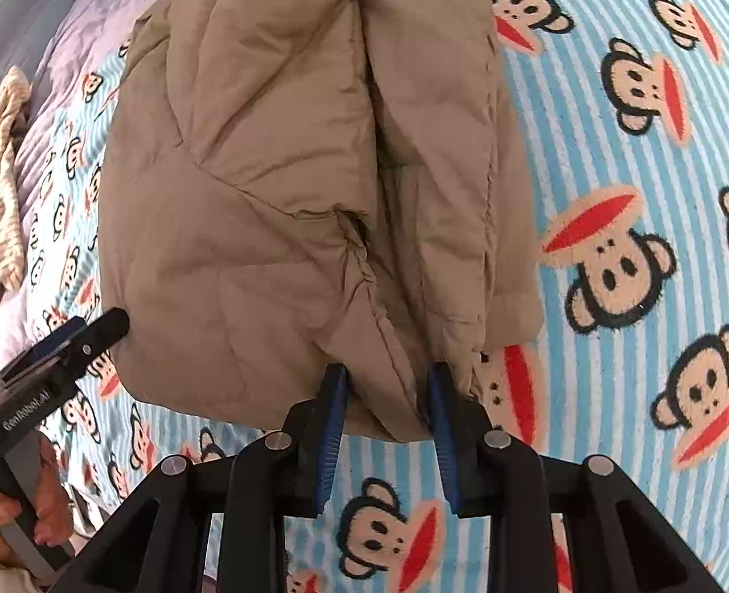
Which sits closer to the camera, point (565, 504) or point (122, 76), in this frame? point (565, 504)
Which sits closer to the camera, point (233, 202) or point (492, 323), in this frame? point (233, 202)
So how far away from us is point (485, 16) in this picture? 0.11 m
